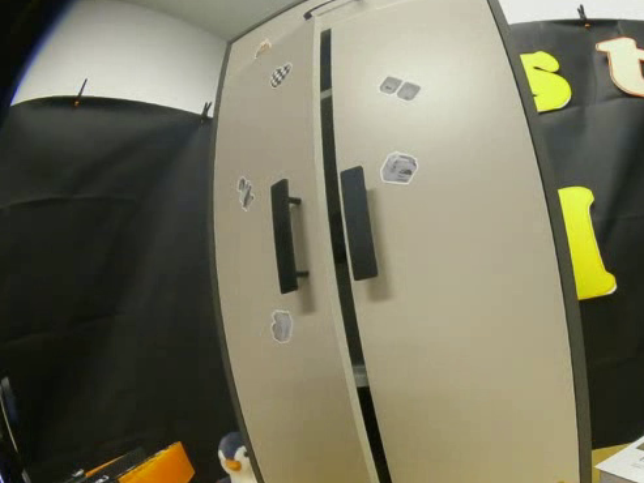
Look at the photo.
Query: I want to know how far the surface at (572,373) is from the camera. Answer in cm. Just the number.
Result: 29.0
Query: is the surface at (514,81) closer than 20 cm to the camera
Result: no
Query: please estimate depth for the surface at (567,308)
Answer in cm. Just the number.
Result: 30.7
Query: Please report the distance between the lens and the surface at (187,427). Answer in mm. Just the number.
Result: 827
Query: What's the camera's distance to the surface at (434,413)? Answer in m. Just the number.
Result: 0.344
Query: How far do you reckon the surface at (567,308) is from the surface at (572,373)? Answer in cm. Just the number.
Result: 7.2
